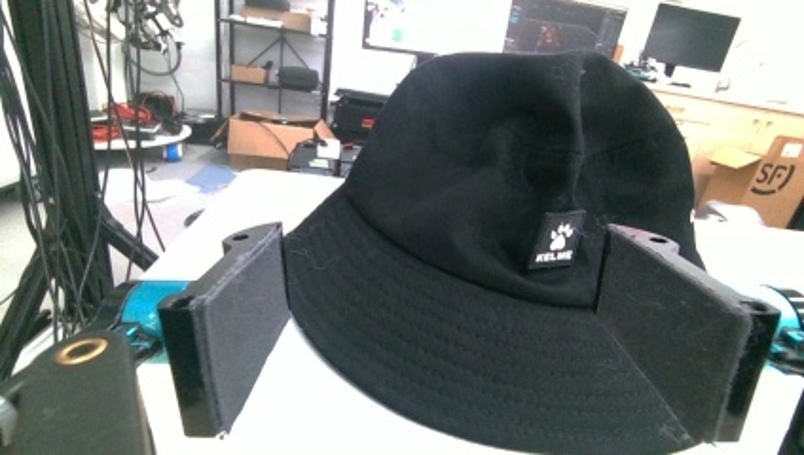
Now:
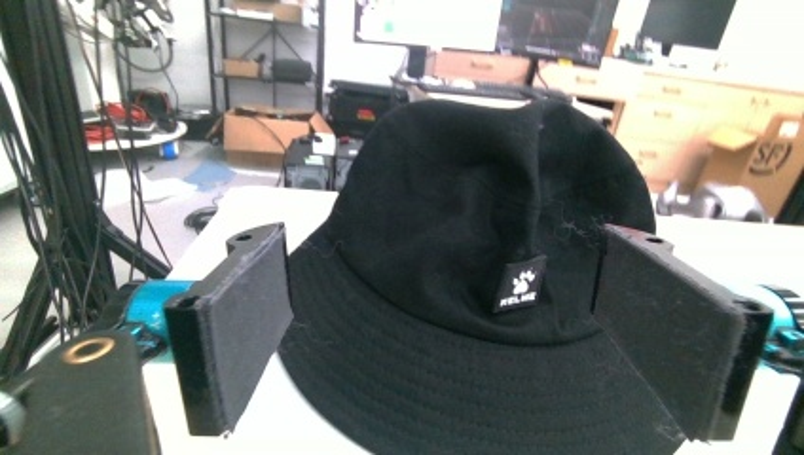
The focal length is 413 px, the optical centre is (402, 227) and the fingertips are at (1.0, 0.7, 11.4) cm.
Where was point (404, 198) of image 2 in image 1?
[430, 154]
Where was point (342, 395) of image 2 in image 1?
[363, 352]
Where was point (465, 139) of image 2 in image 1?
[499, 87]
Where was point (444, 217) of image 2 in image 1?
[475, 170]
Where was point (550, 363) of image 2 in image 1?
[589, 326]
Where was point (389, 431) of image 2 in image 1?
[416, 389]
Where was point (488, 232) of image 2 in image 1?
[522, 184]
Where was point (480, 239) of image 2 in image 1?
[514, 191]
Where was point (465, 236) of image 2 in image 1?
[498, 187]
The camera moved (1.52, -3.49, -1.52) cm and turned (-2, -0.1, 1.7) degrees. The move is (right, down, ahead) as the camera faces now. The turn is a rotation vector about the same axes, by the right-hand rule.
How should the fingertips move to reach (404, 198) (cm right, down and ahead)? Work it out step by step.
Same point in image 1: (430, 154)
Lens distortion: small
Without the rotation = (430, 154) rotated by (2, 0.1, -1.7) degrees = (429, 138)
Disparity in y = 138 - 198 = -60 px
Pixels from centre = 138 - 227 = -89 px
Depth = (focal length * move down - pixels from centre * move ahead) / disparity = (413 * (-3.49) - (-89) * (-1.52)) / (-60) = (-1441.37 - 135.28) / (-60) = -1576.65 / (-60) = 26.3 cm
Right of the camera = (x - centre x) * depth / focal length = (404 - 402) * 26.3 / 413 = 0.1 cm
Down from the camera = (y - centre y) * depth / focal length = (198 - 227) * 26.3 / 413 = -1.8 cm
From the fingertips = (right, down, depth) - fingertips = (0.1, -1.8, 26.3) - (1.0, 0.7, 11.4) = (-0.9, -2.5, 14.9) cm
Between the fingers? no
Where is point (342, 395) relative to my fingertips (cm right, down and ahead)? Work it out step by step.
Same point in image 1: (363, 352)
Lens distortion: small
Without the rotation = (363, 352) rotated by (2, 0.1, -1.7) degrees = (368, 337)
Disparity in y = 337 - 395 = -58 px
Pixels from centre = 337 - 227 = 110 px
Depth = (focal length * move down - pixels from centre * move ahead) / disparity = (413 * (-3.49) - 110 * (-1.52)) / (-58) = (-1441.37 - (-167.2)) / (-58) = -1274.17 / (-58) = 22.0 cm
Right of the camera = (x - centre x) * depth / focal length = (342 - 402) * 22.0 / 413 = -3.2 cm
Down from the camera = (y - centre y) * depth / focal length = (395 - 227) * 22.0 / 413 = 8.9 cm
From the fingertips = (right, down, depth) - fingertips = (-3.2, 8.9, 22.0) - (1.0, 0.7, 11.4) = (-4.2, 8.2, 10.6) cm
Between the fingers? no
